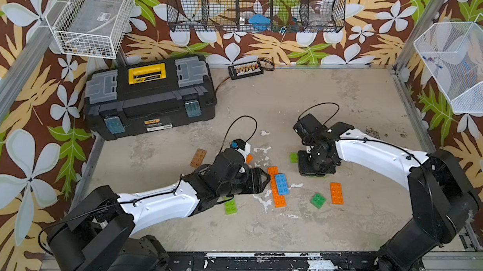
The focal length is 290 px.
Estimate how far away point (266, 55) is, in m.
1.230
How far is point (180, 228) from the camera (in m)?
0.830
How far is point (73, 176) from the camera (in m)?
0.915
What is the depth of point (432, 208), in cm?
45.5
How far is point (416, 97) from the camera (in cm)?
115.4
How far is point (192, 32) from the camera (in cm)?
113.5
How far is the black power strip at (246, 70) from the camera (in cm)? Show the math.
True size ≈ 14.3 cm
Edges: (229, 73), (262, 66)
Apparent size = √((262 − 229)² + (73 − 66)²) = 34 px
Depth = focal length × true size ÷ apparent size = 290 × 14.3 ÷ 34 = 122.0 cm
